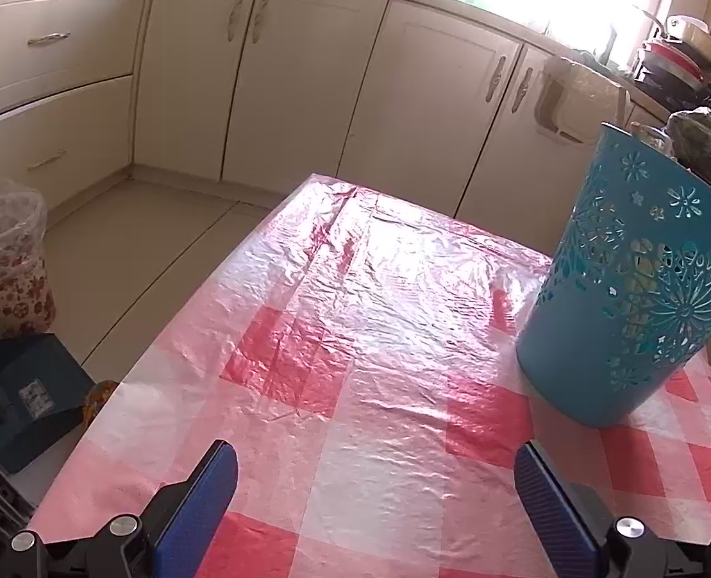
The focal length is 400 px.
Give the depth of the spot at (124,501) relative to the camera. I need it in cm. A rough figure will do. 11cm.
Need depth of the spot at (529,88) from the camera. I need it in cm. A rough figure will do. 90cm.
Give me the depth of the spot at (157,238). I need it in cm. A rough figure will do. 100cm.
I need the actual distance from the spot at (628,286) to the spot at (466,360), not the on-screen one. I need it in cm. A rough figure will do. 10cm.
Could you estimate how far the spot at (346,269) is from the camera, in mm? 264mm.
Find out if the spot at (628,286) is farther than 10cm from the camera Yes.
